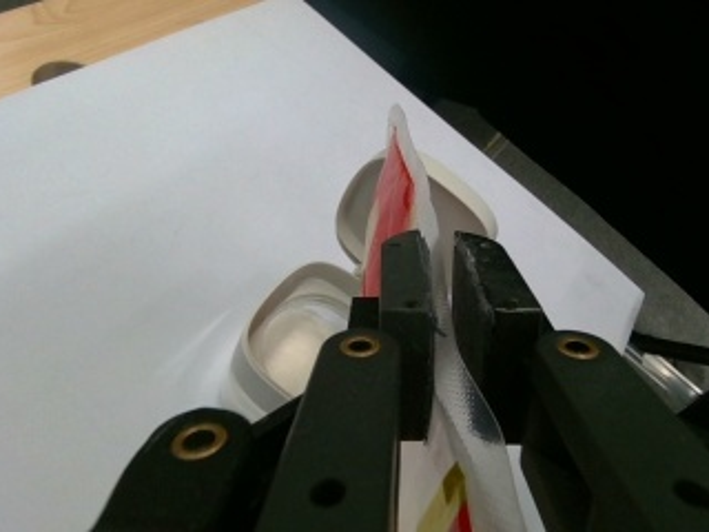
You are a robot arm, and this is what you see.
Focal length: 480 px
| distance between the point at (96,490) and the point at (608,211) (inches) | 48.7 |
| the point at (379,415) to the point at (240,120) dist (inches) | 15.5 |
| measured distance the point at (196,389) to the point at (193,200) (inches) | 5.5 |
